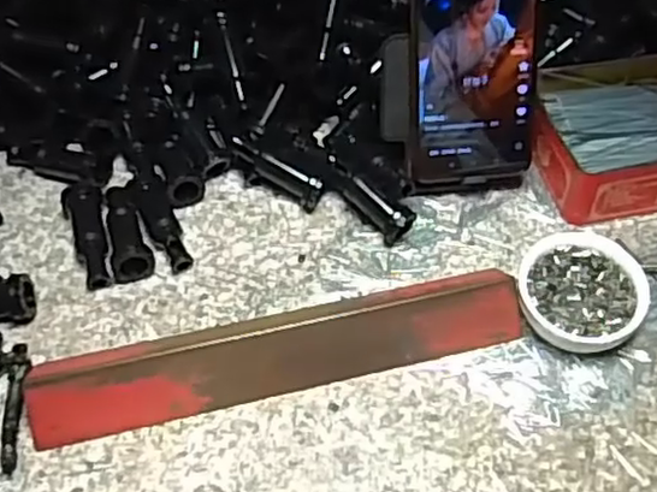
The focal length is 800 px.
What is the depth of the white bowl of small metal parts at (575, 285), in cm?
45.8
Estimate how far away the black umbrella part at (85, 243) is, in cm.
46.9
